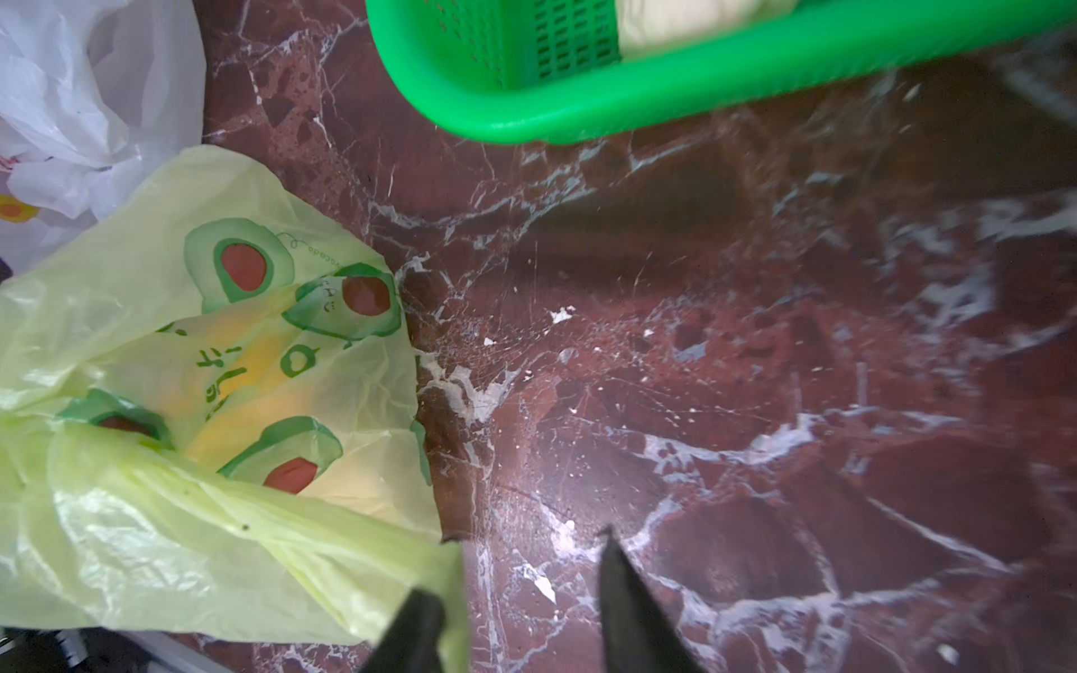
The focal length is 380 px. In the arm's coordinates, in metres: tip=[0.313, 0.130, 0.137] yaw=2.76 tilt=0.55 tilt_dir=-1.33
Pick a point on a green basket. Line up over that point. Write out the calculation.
Green basket: at (514, 71)
Where the gripper would land: (606, 426)
Error right in the picture ~ -0.056 m
Error up in the picture ~ 0.197 m
Picture right, in the arm's axes = (cos(yaw), sin(yaw)) = (cos(2.76), sin(2.76)) = (-0.928, 0.372)
Picture up, in the arm's axes = (-sin(yaw), cos(yaw)) = (-0.372, -0.928)
Move = error right * picture right + error up * picture up = -0.056 * (-0.928, 0.372) + 0.197 * (-0.372, -0.928) = (-0.021, -0.204) m
New position = tip + move = (0.313, 0.130) + (-0.021, -0.204) = (0.292, -0.074) m
Distance to move = sqrt((-0.021)**2 + (-0.204)**2) = 0.205 m
Already lined up (within 0.02 m)? 0.205 >= 0.02, so no
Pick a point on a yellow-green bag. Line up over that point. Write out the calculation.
Yellow-green bag: at (211, 328)
Where the gripper would land: (606, 426)
Error right in the picture ~ -0.152 m
Error up in the picture ~ 0.052 m
Picture right, in the arm's axes = (cos(yaw), sin(yaw)) = (cos(2.76), sin(2.76)) = (-0.928, 0.372)
Picture up, in the arm's axes = (-sin(yaw), cos(yaw)) = (-0.372, -0.928)
Move = error right * picture right + error up * picture up = -0.152 * (-0.928, 0.372) + 0.052 * (-0.372, -0.928) = (0.122, -0.105) m
New position = tip + move = (0.313, 0.130) + (0.122, -0.105) = (0.435, 0.025) m
Distance to move = sqrt(0.122**2 + (-0.105)**2) = 0.161 m
Already lined up (within 0.02 m)? 0.161 >= 0.02, so no
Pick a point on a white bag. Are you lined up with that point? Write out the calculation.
White bag: at (102, 64)
Where the gripper would land: (606, 426)
Error right in the picture ~ -0.284 m
Error up in the picture ~ 0.197 m
Picture right, in the arm's axes = (cos(yaw), sin(yaw)) = (cos(2.76), sin(2.76)) = (-0.928, 0.372)
Picture up, in the arm's axes = (-sin(yaw), cos(yaw)) = (-0.372, -0.928)
Move = error right * picture right + error up * picture up = -0.284 * (-0.928, 0.372) + 0.197 * (-0.372, -0.928) = (0.190, -0.288) m
New position = tip + move = (0.313, 0.130) + (0.190, -0.288) = (0.503, -0.158) m
Distance to move = sqrt(0.190**2 + (-0.288)**2) = 0.345 m
Lined up (within 0.02 m)? 0.345 >= 0.02, so no
